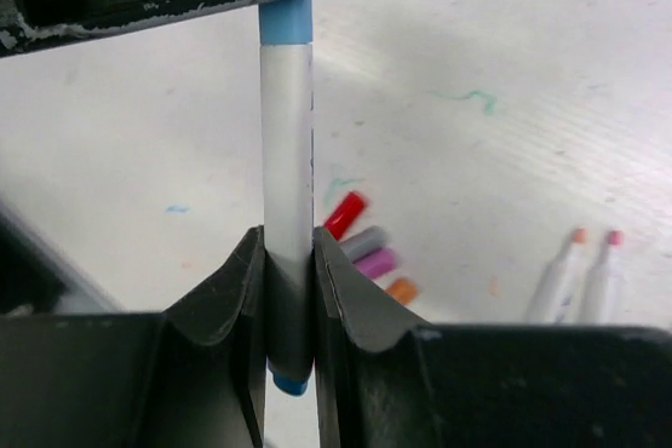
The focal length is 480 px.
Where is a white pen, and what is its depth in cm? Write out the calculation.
Pixel: (286, 18)
Endpoints: (264, 195), (311, 194)
Apparent size = sqrt((311 - 264)^2 + (195 - 194)^2) = 47 px
Real size: about 1.1 cm
Distance = focal length * real size / apparent size = 480 * 1.1 / 47 = 11.2 cm
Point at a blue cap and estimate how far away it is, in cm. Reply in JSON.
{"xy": [293, 388], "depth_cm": 12.3}
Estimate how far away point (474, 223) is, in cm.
24.0
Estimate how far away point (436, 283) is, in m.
0.245
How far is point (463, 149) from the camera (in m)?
0.245
